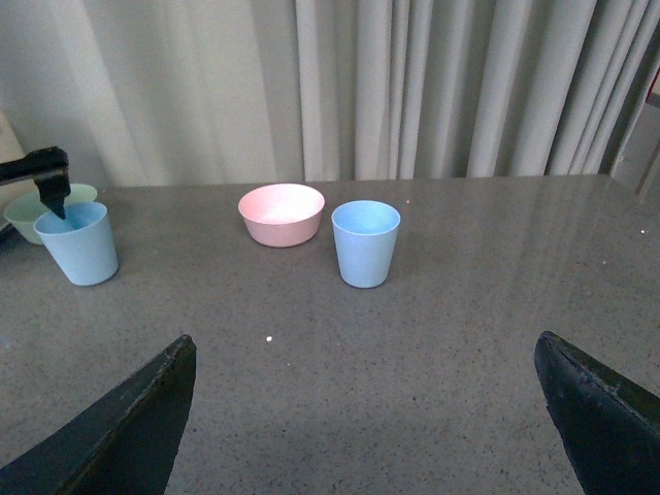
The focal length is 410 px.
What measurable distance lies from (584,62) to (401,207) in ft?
1.182

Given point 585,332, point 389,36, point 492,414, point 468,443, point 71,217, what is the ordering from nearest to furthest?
point 468,443 → point 492,414 → point 585,332 → point 71,217 → point 389,36

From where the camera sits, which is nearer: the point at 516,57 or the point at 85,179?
the point at 516,57

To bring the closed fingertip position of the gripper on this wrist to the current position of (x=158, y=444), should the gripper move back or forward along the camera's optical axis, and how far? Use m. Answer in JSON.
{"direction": "back", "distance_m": 0.019}

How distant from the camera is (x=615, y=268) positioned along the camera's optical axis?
51.9cm

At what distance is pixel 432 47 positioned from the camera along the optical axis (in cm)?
63.6

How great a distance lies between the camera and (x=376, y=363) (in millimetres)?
395

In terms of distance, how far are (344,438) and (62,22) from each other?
0.681 metres

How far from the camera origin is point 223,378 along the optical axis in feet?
1.249

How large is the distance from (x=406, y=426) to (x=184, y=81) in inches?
23.83

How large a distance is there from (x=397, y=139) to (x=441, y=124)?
0.268ft

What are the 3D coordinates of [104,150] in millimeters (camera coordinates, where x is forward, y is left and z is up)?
(708, 392, 178)

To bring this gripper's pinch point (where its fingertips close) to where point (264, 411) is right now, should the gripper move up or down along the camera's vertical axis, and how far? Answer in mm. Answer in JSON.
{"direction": "down", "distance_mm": 115}

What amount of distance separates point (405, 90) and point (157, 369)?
0.660 metres

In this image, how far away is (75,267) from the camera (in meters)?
0.477

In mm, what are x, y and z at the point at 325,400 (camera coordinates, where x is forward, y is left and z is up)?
(361, 4, -131)

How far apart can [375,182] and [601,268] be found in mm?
376

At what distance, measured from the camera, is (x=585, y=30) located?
0.596 metres

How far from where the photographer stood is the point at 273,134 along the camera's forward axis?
697 mm

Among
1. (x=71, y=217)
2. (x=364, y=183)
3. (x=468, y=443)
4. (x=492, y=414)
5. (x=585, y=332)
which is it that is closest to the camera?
(x=468, y=443)

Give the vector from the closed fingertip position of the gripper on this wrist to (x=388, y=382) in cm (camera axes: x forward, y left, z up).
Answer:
(27.6, -4.5, -9.7)

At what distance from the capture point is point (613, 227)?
603mm

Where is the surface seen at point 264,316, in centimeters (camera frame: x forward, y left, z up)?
(45.1, 7.2, -7.0)

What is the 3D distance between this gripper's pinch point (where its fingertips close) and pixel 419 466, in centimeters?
26.1

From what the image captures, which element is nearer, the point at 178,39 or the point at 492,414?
the point at 492,414

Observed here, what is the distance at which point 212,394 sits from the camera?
0.367m
